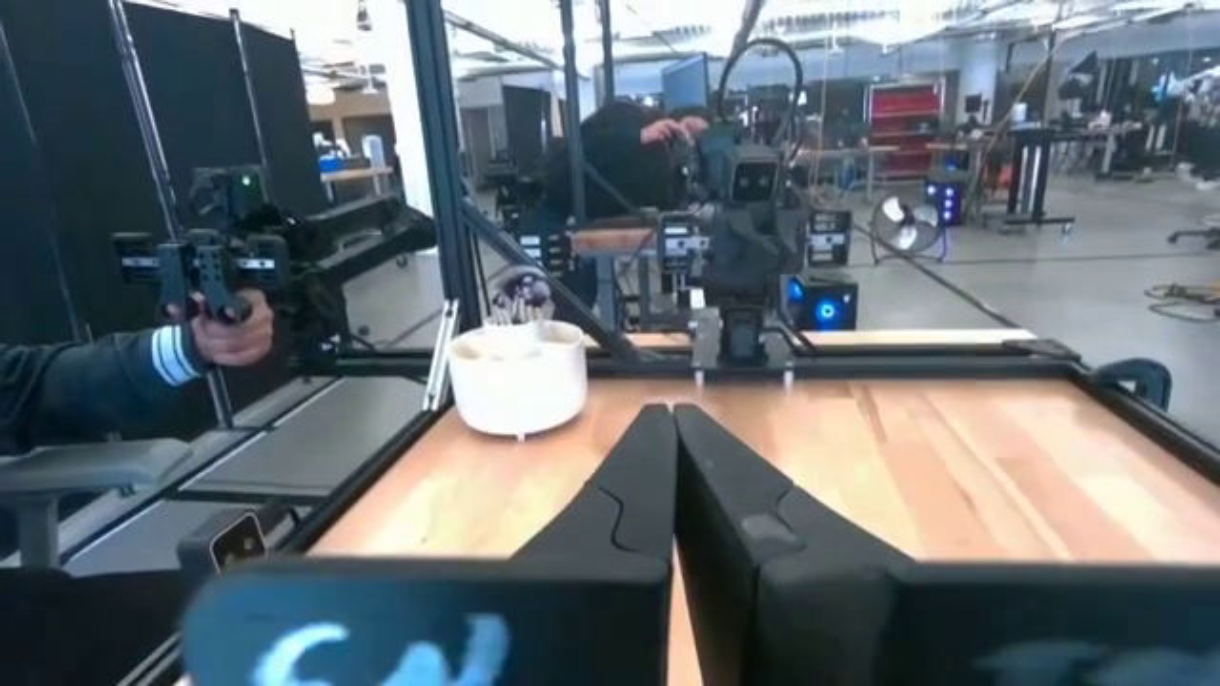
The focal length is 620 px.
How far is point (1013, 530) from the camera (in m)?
0.46
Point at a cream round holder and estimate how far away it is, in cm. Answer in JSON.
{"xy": [519, 372], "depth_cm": 61.4}
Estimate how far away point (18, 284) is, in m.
1.84
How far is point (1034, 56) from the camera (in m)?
3.67
